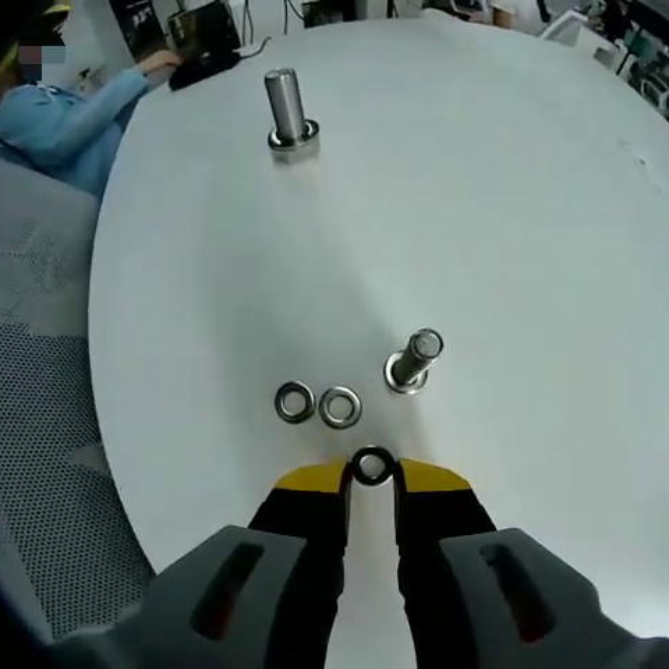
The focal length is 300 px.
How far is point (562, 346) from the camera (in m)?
0.135
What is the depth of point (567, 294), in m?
0.144
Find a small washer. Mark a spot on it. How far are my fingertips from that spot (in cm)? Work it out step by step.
Where the fingertips would meet: pixel (386, 452), depth ≈ 12.8 cm
Small washer: pixel (294, 386), depth ≈ 13.3 cm
Forward = object depth − fingertip depth = 13.3 − 12.8 = 0.5 cm
Right of the fingertips ≈ -4.3 cm
Down from the fingertips ≈ -3.0 cm
Straight-line distance = √(forward² + right² + down²) = √(0.5² + (-4.3)² + (-3.0)²) = 5.3 cm
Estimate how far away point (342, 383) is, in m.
0.134
